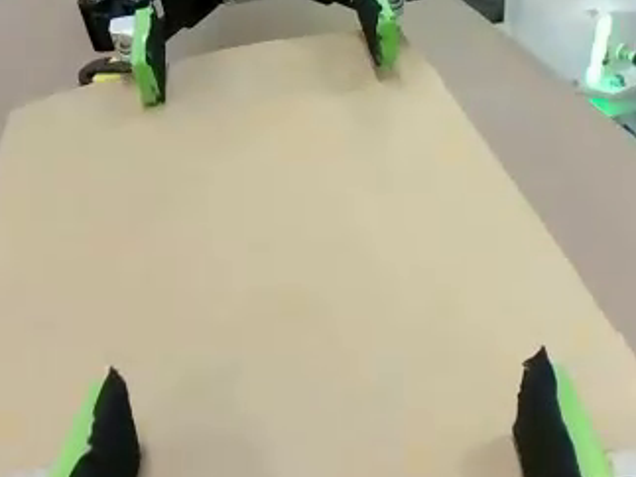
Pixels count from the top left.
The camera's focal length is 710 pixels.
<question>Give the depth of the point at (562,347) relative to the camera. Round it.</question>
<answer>~16 centimeters</answer>
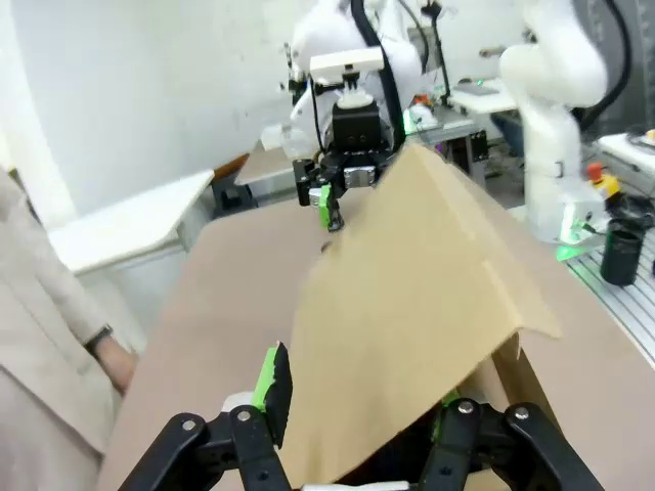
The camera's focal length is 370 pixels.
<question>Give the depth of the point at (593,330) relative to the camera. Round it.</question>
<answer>~32 centimeters</answer>
